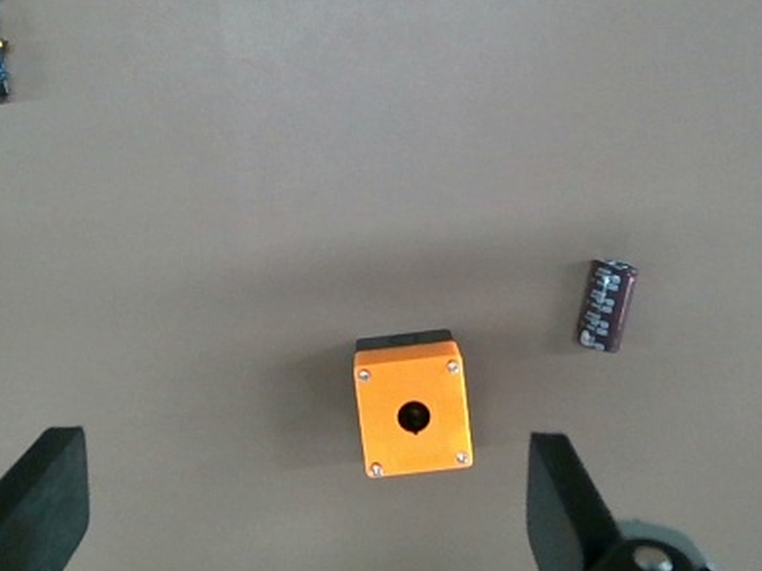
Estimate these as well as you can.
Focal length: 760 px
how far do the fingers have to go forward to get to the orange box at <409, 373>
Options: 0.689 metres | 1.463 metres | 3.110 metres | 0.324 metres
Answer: 0.324 metres
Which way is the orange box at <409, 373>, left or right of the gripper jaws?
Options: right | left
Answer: right
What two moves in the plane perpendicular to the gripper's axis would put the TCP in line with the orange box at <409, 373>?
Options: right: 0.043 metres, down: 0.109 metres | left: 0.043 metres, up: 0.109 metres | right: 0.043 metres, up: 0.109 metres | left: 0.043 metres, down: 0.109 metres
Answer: right: 0.043 metres, down: 0.109 metres
